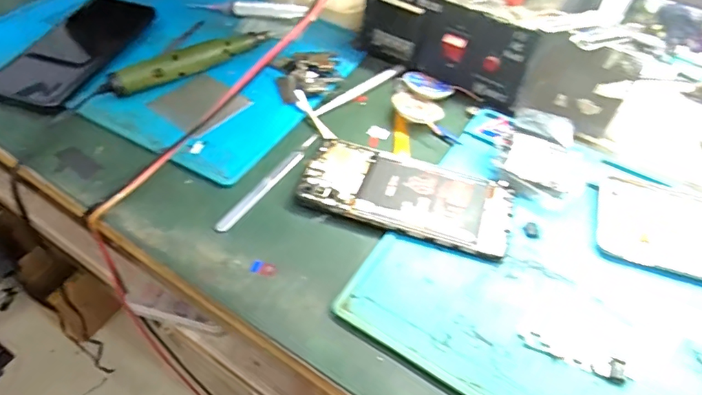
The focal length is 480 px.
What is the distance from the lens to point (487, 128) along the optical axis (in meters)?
0.422

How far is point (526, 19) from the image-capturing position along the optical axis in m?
0.387

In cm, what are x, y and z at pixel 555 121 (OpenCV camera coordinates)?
(16.7, -6.2, 39.4)

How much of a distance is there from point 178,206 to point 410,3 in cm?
26.2

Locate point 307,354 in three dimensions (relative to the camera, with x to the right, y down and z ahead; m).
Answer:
(-0.026, 0.094, 0.288)

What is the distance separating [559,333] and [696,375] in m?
0.080

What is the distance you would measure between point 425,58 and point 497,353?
28.3 centimetres

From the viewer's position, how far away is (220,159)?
15.15 inches

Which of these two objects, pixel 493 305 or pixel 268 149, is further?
pixel 268 149

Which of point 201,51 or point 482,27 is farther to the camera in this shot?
point 201,51

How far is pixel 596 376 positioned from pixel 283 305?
192 mm

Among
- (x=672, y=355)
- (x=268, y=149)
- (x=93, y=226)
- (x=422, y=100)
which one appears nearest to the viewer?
(x=672, y=355)

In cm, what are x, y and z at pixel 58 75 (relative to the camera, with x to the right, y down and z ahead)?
(-29.8, -12.5, 49.1)

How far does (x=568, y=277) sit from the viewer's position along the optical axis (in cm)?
32.5

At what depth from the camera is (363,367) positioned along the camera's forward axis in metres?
0.282

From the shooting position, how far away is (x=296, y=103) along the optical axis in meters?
0.429

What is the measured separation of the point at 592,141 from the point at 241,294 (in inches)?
12.45

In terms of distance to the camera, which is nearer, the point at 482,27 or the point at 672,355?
the point at 672,355

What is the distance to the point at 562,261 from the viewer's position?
0.335 m

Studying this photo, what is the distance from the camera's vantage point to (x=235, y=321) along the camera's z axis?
304mm

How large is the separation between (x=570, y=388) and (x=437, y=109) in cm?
24.8

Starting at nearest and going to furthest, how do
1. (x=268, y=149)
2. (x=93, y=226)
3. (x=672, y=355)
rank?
(x=672, y=355) → (x=93, y=226) → (x=268, y=149)

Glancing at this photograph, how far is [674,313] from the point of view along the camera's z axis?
311 millimetres
